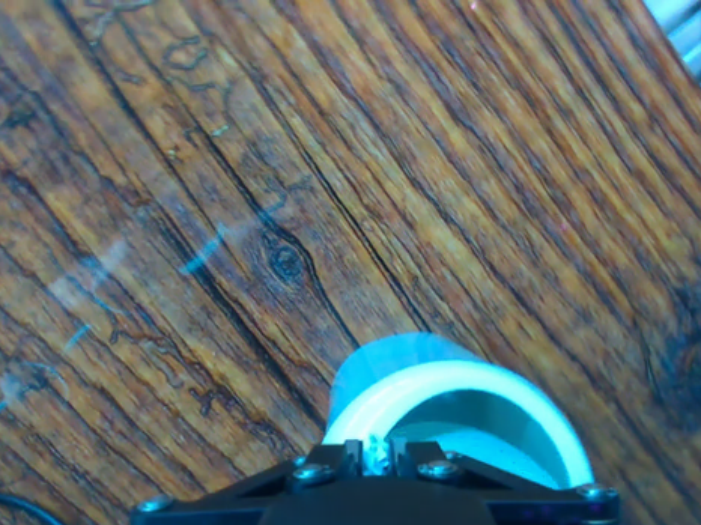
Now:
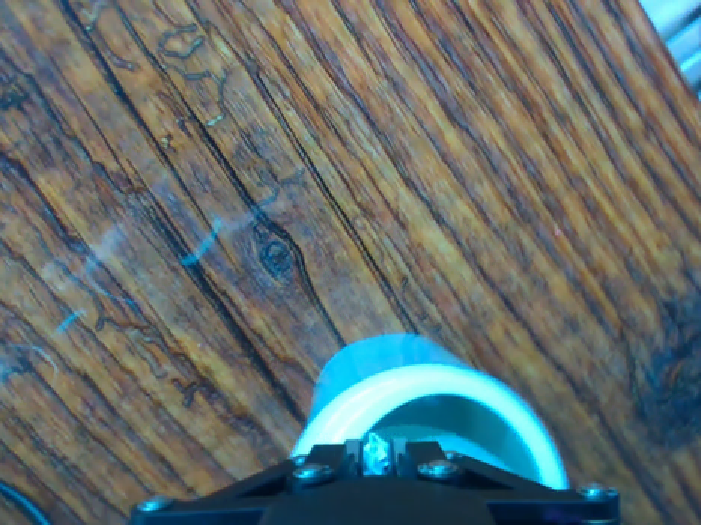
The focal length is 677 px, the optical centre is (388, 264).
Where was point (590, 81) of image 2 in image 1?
[600, 77]
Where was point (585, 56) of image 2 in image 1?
[594, 53]
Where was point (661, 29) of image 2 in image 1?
[662, 23]
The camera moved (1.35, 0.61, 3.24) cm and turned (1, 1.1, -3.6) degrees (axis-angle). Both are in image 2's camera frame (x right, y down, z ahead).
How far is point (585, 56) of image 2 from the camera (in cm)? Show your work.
In image 1: (594, 53)
Lens distortion: small
Without the rotation = (594, 53) rotated by (-1, -1.1, 3.6) degrees = (591, 80)
Parallax in y = 80 - 56 = 24 px
Pixels from centre = 80 - 264 = -184 px
Depth = (focal length * move down - pixels from centre * move ahead) / parallax = (677 * 0.61 - (-184) * 3.24) / 24 = (412.97 - (-596.16)) / 24 = 1009.13 / 24 = 42.0 cm
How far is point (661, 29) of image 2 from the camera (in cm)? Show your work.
In image 1: (662, 23)
Lens distortion: small
Without the rotation = (662, 23) rotated by (-1, -1.1, 3.6) degrees = (659, 55)
Parallax in y = 55 - 29 = 26 px
Pixels from centre = 55 - 264 = -209 px
Depth = (focal length * move down - pixels from centre * move ahead) / parallax = (677 * 0.61 - (-209) * 3.24) / 26 = (412.97 - (-677.16)) / 26 = 1090.13 / 26 = 41.9 cm
